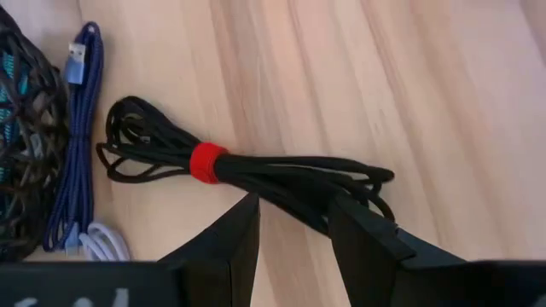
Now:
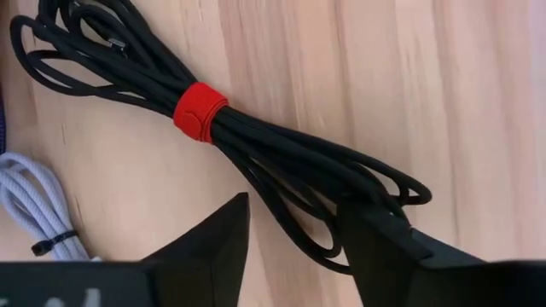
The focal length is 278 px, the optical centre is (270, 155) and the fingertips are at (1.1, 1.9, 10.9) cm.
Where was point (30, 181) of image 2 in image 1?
[107, 244]
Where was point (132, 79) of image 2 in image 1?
[161, 159]
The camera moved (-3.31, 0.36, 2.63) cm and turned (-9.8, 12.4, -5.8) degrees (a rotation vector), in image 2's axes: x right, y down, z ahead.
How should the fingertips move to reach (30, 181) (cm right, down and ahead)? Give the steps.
Same point in image 1: (107, 244)
Lens distortion: small
Corrected for the turn = (107, 244) rotated by (9.8, -12.4, 5.8) degrees = (14, 182)
Disparity in x = 14 - 30 = -16 px
Pixels from centre = 14 - 270 = -256 px
Depth = (focal length · move right - pixels from centre · move ahead) / disparity = (278 · (-3.31) - (-256) · 2.63) / (-16) = (-920.18 - (-673.28)) / (-16) = -246.9 / (-16) = 15.4 cm
Right of the camera ≈ -13.5 cm
Down from the camera ≈ 1.5 cm
From the fingertips = (right, down, depth) - fingertips = (-13.5, 1.5, 15.4) - (1.1, 1.9, 10.9) = (-14.6, -0.4, 4.5) cm
Between the fingers? no
